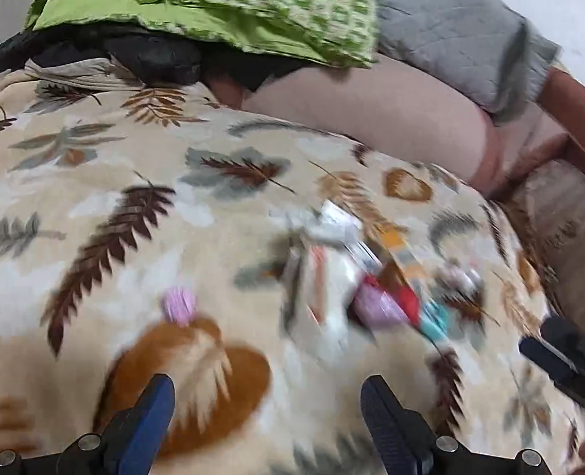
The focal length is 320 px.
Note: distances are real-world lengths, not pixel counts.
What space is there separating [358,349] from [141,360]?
0.657 feet

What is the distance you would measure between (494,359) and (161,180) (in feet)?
1.641

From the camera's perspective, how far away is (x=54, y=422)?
0.144m

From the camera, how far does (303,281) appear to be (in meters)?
0.297

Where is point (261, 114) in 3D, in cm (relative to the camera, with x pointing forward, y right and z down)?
(61.6, -5.9, -25.6)

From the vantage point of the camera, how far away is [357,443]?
22.0 cm

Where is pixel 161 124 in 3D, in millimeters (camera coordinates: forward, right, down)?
(449, -199, -187)

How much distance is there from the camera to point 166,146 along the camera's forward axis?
0.407m

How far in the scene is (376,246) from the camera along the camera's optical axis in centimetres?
37.5

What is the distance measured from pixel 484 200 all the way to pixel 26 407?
0.974m

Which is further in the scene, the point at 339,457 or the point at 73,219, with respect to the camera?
the point at 73,219

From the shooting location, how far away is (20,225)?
237mm

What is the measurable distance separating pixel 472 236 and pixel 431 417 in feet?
1.366

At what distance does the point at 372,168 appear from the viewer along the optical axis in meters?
0.578

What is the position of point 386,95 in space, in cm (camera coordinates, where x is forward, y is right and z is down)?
(63.6, 21.1, -32.2)

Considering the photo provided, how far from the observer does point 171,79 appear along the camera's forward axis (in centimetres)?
49.9

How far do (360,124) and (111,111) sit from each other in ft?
1.597

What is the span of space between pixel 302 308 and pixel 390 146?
21.22 inches

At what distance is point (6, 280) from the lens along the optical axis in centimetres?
19.5

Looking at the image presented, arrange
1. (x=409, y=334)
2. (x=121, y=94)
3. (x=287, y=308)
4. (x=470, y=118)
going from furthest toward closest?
(x=470, y=118) → (x=121, y=94) → (x=409, y=334) → (x=287, y=308)

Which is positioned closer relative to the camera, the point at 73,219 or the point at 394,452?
the point at 394,452

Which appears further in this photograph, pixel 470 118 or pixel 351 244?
pixel 470 118

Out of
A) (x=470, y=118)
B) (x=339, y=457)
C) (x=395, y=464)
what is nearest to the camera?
(x=395, y=464)
